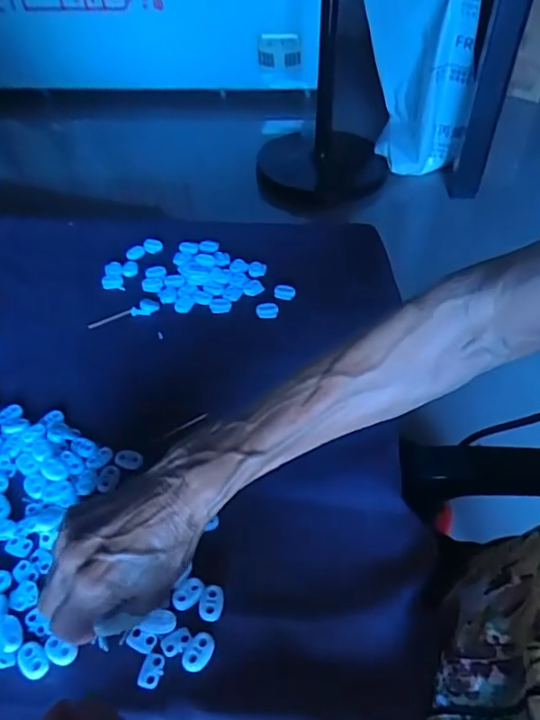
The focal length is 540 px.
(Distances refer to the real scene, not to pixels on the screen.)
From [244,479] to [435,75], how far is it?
58.05 inches

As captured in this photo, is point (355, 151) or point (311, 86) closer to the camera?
point (355, 151)

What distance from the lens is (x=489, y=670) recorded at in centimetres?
28.1

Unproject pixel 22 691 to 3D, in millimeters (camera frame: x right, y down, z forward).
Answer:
(-145, 194, 318)

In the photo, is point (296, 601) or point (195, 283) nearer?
point (296, 601)

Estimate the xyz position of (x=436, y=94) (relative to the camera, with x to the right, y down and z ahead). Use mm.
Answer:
(459, -735, 1498)

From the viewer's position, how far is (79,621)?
0.294m

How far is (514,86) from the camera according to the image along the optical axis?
182.4cm

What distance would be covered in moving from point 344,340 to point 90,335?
0.250 meters

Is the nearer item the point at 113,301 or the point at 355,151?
the point at 113,301

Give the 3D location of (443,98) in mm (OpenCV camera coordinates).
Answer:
(485, -732, 1519)

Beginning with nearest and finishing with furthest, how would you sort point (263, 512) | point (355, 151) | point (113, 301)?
point (263, 512) < point (113, 301) < point (355, 151)

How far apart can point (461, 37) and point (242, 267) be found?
1216mm

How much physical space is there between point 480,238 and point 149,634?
1.813 meters

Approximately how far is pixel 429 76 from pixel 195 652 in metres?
1.553

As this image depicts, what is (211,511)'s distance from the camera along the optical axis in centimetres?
31.8

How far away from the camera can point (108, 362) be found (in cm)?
50.2

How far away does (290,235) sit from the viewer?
2.133ft

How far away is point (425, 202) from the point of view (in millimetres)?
1749

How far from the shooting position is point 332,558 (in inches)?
14.70

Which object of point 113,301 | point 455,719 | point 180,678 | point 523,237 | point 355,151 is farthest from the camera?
point 523,237

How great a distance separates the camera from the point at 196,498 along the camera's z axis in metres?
0.313

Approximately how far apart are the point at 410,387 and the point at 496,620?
0.450ft
